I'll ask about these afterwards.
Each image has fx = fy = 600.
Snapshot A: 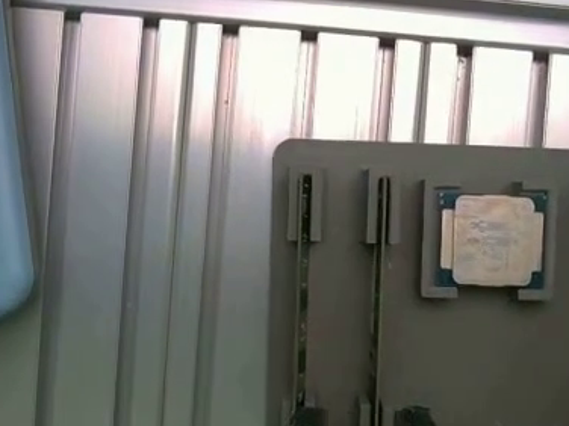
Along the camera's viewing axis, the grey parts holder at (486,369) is 29 cm out.
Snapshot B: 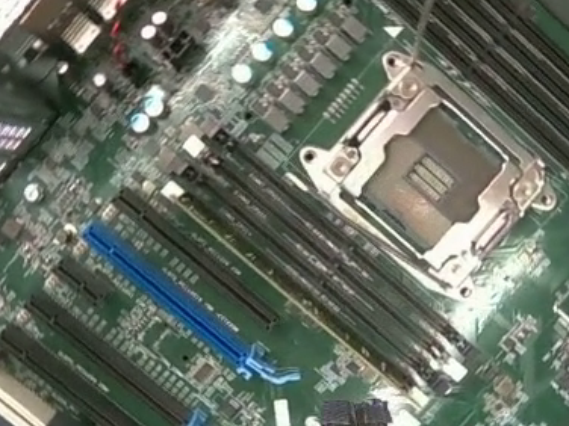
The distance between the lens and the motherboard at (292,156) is 27 cm.
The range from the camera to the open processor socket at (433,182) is 27 cm.
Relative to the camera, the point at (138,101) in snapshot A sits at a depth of 31 cm.
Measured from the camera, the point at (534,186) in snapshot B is 26 cm away.
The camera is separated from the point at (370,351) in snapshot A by 29 cm.
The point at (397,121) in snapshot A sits 30 cm from the camera.
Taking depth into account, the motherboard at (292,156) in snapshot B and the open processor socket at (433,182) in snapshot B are 6 cm apart.
